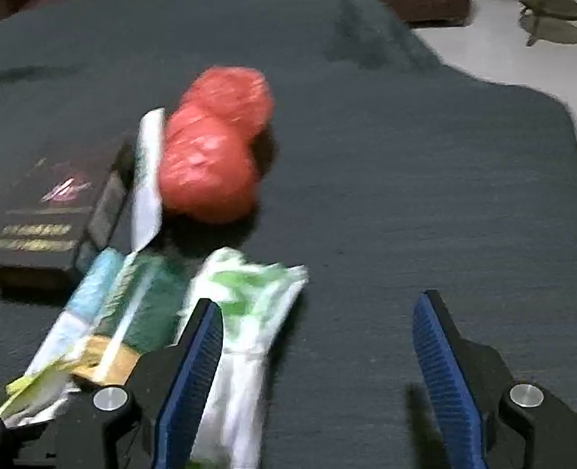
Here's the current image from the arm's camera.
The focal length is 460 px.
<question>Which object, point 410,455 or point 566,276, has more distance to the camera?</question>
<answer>point 566,276</answer>
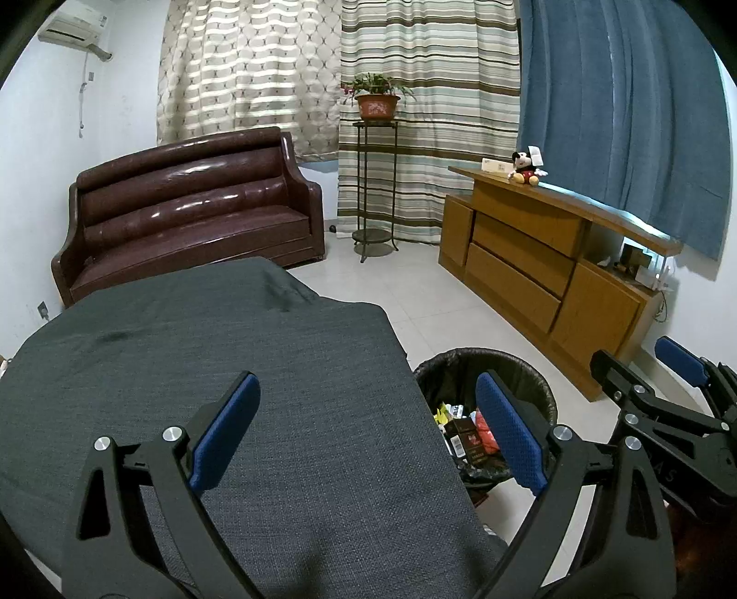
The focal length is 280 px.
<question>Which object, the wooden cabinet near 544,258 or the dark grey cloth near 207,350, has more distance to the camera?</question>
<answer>the wooden cabinet</answer>
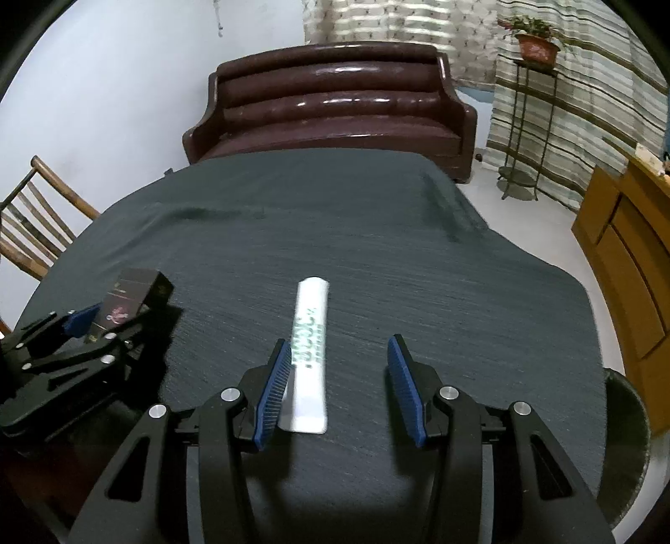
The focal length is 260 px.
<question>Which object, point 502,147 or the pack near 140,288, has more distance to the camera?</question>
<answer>point 502,147</answer>
